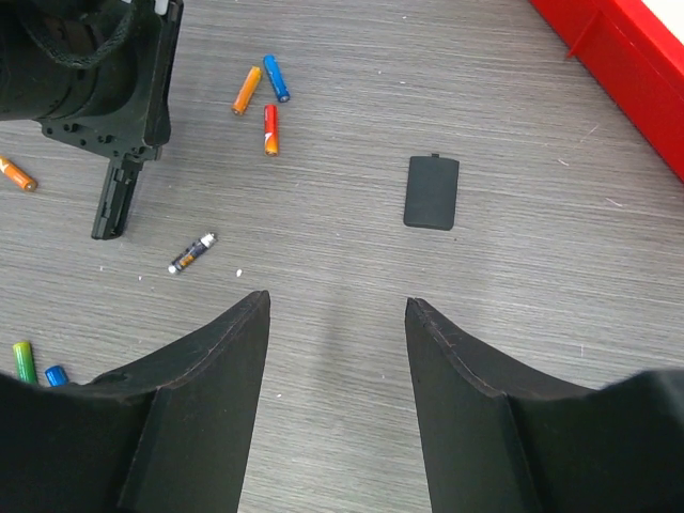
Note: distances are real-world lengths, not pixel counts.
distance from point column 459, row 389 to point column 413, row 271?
approx. 231 mm
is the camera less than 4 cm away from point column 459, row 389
no
